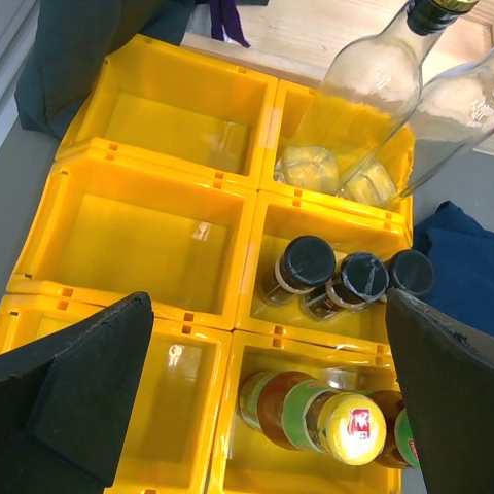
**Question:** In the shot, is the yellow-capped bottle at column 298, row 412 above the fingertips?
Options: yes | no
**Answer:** no

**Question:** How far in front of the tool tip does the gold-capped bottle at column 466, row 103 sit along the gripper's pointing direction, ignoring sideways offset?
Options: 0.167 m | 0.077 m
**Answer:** 0.167 m

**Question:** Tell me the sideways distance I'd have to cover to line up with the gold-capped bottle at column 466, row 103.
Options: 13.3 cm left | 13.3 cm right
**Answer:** 13.3 cm right

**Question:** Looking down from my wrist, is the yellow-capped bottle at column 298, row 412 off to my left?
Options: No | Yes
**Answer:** No

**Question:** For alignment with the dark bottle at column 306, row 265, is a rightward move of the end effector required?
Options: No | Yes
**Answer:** Yes

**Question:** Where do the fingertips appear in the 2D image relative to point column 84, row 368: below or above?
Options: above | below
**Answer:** above

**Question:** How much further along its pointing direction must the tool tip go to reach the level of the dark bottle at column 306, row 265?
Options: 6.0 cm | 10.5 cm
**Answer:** 10.5 cm

